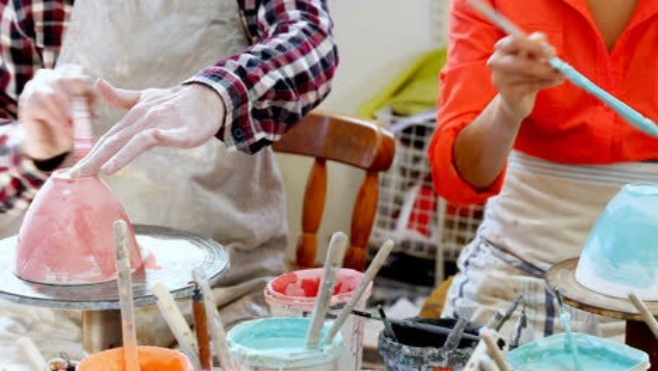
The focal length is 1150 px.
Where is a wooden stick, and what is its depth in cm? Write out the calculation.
Location: (326, 287)
Endpoints: (310, 347), (342, 232)
Size in pixels = √((342 − 310)² + (347 − 232)²) = 119 px
True size ≈ 11.3 cm
Depth = focal length × true size / size in pixels = 1150 × 11.3 / 119 = 109.2 cm
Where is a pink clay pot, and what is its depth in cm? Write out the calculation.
Location: (72, 233)
Endpoints: (33, 280), (108, 187)
Size in pixels = √((108 − 33)² + (280 − 187)²) = 119 px
True size ≈ 14.2 cm
Depth = focal length × true size / size in pixels = 1150 × 14.2 / 119 = 137.2 cm
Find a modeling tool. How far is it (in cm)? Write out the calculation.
Location: (416, 325)
Endpoints: (352, 312), (478, 339)
Size in pixels = √((478 − 352)² + (339 − 312)²) = 129 px
True size ≈ 13.5 cm
Depth = focal length × true size / size in pixels = 1150 × 13.5 / 129 = 120.3 cm
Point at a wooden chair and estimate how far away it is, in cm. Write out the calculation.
Location: (345, 151)
Endpoints: (342, 114), (343, 264)
Size in pixels = √((343 − 342)² + (264 − 114)²) = 150 px
True size ≈ 26.6 cm
Depth = focal length × true size / size in pixels = 1150 × 26.6 / 150 = 203.9 cm
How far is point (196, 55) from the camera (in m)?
1.874
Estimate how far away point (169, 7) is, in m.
1.886
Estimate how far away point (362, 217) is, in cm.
205.9
